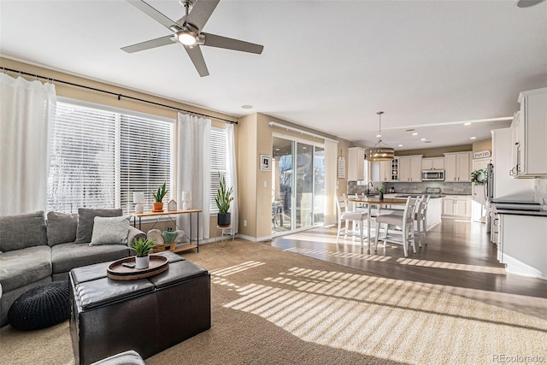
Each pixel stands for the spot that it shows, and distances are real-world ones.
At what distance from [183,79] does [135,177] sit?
69.4 inches

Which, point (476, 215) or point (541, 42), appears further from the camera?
point (476, 215)

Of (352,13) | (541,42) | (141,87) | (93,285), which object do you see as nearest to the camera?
(93,285)

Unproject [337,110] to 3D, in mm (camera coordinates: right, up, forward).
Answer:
(1293, 1457, 4938)

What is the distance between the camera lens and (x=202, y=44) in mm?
2025

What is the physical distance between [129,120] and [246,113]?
221cm

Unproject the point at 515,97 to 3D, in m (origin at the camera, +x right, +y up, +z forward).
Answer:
(3.99, 1.39, 4.00)

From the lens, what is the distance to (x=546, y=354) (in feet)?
5.72

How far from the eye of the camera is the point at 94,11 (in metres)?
2.11

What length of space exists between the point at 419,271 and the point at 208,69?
396 centimetres

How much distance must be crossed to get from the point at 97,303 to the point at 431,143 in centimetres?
973

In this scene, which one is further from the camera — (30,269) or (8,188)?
(8,188)

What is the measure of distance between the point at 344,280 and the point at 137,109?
4.09 meters

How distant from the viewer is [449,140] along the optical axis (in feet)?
25.8

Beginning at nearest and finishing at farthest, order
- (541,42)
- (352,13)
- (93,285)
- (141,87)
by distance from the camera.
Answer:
(93,285) < (352,13) < (541,42) < (141,87)

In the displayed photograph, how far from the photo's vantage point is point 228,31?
238cm

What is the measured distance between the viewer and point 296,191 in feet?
20.2

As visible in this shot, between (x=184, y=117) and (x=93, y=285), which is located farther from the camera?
(x=184, y=117)

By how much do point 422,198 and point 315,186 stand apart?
2736mm

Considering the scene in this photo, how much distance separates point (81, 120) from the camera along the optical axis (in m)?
3.51

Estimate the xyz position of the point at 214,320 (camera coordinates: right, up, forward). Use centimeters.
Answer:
(-53, -122, 216)

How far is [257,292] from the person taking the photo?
2.71m

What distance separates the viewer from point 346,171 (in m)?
8.04
